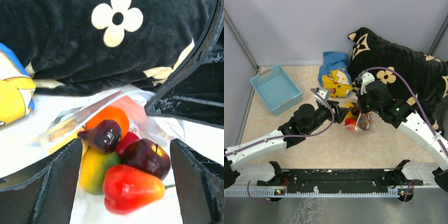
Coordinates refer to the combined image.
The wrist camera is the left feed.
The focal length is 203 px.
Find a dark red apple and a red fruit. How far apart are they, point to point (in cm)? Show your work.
Dark red apple: at (147, 156), depth ≈ 29.7 cm
Red fruit: at (127, 189), depth ≈ 24.3 cm
Gap in the image plane ≈ 4.1 cm
Depth gap = 29.7 - 24.3 = 5.4 cm
Distance = √(gap in the image plane² + depth gap²) = √(4.1² + 5.4²) = 6.8 cm
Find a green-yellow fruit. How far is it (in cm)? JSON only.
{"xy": [93, 170], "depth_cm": 29.2}
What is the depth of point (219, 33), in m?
0.122
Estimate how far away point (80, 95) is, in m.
0.488
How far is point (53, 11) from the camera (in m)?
0.373
